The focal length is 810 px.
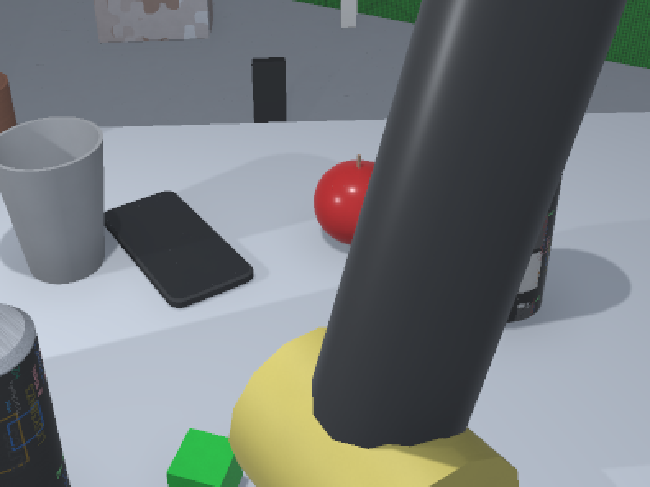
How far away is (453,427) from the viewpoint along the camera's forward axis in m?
0.264

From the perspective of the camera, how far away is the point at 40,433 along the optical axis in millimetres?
363

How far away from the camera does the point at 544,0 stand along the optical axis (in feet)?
0.676

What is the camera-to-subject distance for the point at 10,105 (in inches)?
27.77

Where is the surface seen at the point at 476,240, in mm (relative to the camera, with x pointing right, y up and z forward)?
(40, 1, 232)

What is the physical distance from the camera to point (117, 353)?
53.1cm

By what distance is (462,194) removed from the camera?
227mm

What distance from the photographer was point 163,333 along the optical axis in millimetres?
548

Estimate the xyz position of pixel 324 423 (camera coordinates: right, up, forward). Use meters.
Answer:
(-0.001, -0.057, 0.270)

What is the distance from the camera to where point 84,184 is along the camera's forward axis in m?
0.547

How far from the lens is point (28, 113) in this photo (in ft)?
8.496
